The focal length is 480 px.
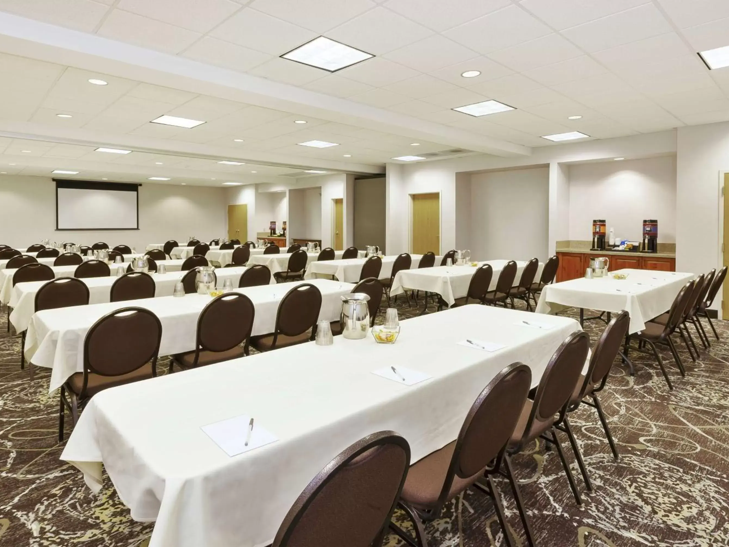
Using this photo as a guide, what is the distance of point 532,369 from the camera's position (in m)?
2.86

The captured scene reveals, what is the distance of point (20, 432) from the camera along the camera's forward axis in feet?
10.4

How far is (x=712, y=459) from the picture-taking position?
298 cm

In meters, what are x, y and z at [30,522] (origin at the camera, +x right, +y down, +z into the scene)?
(-1.59, 1.18, 2.22)

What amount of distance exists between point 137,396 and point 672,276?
597 centimetres

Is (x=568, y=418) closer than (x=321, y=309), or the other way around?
(x=568, y=418)

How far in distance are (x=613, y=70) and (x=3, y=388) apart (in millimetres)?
6432

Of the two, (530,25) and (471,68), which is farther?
(471,68)

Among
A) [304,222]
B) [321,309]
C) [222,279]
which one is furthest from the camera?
[304,222]

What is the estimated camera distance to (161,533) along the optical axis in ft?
3.97

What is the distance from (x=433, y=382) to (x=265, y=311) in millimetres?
2277

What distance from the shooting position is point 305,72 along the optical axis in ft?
16.2

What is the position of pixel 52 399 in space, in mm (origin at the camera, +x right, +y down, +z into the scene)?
(-2509, 1009, 3768)

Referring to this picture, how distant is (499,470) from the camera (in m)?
1.97

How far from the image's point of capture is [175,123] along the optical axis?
7.37 m

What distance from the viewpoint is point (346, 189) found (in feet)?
44.3

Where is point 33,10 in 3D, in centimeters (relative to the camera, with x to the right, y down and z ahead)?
(-244, -194, 345)

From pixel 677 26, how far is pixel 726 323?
5068 mm

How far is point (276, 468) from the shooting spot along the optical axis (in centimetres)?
144

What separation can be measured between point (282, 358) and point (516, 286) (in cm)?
535

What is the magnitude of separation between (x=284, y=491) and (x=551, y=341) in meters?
2.04

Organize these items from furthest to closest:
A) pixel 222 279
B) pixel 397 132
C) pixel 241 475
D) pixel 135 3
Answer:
pixel 397 132, pixel 222 279, pixel 135 3, pixel 241 475

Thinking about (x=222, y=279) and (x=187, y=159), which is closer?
(x=222, y=279)
